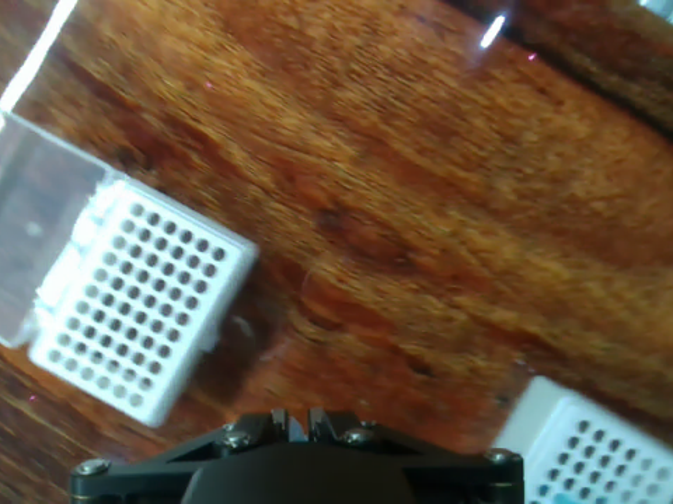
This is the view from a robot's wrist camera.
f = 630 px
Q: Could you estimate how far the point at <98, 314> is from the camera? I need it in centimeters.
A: 35.7 centimeters.
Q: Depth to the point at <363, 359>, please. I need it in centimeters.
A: 41.7 centimeters.
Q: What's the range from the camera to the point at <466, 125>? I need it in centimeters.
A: 41.4 centimeters.
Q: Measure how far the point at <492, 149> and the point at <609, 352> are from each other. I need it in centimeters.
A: 15.2 centimeters.
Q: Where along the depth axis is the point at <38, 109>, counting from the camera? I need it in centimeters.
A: 40.5 centimeters.
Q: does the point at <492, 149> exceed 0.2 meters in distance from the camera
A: Yes.
